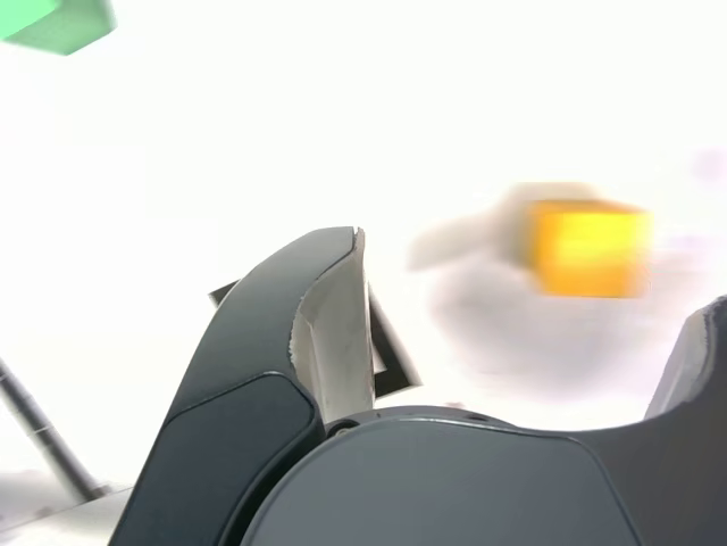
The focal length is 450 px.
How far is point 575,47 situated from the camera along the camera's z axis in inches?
8.38

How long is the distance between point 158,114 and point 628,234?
250 mm

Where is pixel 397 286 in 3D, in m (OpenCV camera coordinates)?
(0.021, 0.007, 0.259)

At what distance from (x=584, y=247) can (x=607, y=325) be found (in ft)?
0.25

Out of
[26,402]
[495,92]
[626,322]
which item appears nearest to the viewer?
[495,92]

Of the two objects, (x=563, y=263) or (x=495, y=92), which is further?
(x=495, y=92)

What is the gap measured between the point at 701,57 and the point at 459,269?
0.15 m

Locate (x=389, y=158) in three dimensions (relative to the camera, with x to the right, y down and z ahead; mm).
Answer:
(16, -62, 240)

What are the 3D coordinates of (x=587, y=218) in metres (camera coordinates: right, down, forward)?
(0.101, -0.024, 0.195)

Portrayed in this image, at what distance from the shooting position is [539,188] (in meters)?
0.23

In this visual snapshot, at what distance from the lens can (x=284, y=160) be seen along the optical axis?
0.25 meters

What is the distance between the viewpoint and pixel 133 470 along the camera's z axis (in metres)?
0.33

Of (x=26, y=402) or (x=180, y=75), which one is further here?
(x=26, y=402)

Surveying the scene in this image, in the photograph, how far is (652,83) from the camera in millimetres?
213

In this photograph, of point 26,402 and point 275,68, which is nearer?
point 275,68

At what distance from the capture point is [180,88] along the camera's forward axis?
0.24 meters

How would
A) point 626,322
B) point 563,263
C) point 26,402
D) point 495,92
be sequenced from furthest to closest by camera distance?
point 26,402
point 626,322
point 495,92
point 563,263

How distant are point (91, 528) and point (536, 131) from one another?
0.43 metres

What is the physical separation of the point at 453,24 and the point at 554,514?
22.6 centimetres

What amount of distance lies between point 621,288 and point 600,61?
0.11 meters

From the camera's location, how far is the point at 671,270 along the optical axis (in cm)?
23.7

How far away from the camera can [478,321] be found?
259mm

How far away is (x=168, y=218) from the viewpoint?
26.6 centimetres
